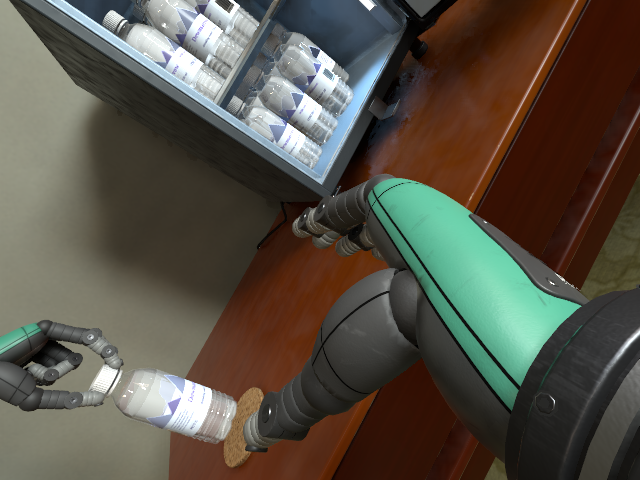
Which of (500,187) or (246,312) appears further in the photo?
(246,312)

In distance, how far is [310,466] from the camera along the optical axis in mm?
335

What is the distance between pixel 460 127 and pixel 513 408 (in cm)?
39.6

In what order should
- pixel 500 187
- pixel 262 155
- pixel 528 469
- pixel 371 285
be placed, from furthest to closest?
1. pixel 262 155
2. pixel 500 187
3. pixel 371 285
4. pixel 528 469

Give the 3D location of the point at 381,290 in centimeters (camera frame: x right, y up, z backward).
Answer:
(1.8, -1.4, -9.9)

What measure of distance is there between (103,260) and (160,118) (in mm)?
399

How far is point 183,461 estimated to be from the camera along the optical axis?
59.8 centimetres

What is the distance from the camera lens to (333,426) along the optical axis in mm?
335

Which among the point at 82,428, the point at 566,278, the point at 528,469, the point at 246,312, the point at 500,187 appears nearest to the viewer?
the point at 528,469

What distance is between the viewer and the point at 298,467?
0.35 m

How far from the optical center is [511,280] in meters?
0.08

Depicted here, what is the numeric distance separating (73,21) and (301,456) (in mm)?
539

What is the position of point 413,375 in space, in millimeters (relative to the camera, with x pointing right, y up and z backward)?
(92, -134, -341)

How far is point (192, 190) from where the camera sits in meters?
0.84

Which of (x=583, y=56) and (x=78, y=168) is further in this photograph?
(x=78, y=168)

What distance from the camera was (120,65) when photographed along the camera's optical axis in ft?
1.36

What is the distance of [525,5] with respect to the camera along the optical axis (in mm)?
415

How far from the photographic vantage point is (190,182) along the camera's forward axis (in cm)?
83.3

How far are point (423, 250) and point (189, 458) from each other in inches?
25.89

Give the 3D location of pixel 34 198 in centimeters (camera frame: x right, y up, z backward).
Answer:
(-60.0, 8.7, -72.6)

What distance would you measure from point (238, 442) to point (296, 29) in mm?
768

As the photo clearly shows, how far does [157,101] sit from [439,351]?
52.6 cm

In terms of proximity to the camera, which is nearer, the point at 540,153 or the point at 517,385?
the point at 517,385
